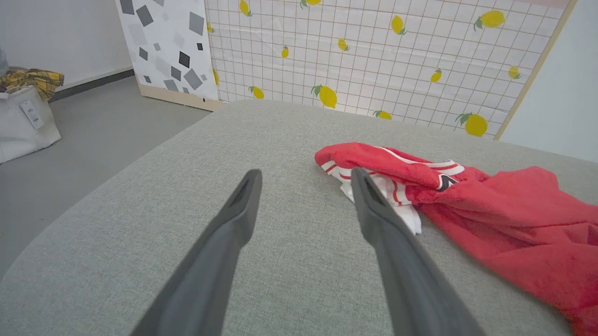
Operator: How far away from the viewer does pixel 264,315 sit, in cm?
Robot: 17.3 cm or so.
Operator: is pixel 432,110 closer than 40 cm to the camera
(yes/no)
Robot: no
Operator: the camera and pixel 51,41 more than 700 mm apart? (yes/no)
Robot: yes
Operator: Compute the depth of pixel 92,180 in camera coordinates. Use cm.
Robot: Roughly 79.8 cm.
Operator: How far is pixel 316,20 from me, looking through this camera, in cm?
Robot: Depth: 84.1 cm.
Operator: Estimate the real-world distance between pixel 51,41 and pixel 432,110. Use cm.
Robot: It comes to 194.3 cm.
